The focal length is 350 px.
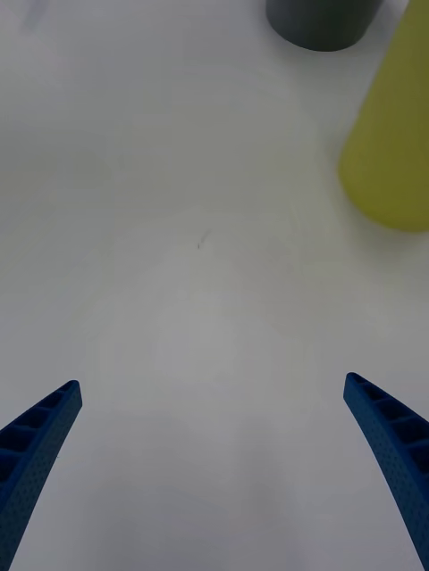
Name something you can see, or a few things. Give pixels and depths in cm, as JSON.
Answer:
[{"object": "green bin", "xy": [394, 134], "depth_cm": 31.7}, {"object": "gray bin", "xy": [323, 22], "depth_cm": 45.6}]

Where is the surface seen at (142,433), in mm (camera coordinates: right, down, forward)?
(-63, 134, 322)

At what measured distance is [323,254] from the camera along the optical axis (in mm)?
396

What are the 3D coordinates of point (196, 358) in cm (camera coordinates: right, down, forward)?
(-1.4, 7.0, 35.1)

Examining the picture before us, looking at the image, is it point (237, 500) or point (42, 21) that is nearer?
point (237, 500)

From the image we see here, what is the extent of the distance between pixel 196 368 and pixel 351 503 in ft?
0.620

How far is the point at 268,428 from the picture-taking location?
13.18 inches

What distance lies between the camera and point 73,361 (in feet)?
1.098

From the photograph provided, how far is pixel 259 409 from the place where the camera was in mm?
340

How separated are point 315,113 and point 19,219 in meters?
0.388

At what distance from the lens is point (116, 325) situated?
35.2 centimetres

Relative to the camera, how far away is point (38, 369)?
0.327 meters

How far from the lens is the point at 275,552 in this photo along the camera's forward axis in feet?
0.991

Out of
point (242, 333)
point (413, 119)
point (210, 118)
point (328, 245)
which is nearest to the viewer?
point (413, 119)

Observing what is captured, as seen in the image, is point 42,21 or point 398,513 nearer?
point 398,513

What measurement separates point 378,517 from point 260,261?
0.880ft

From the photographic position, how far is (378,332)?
1.217ft

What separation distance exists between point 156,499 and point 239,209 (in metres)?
0.306
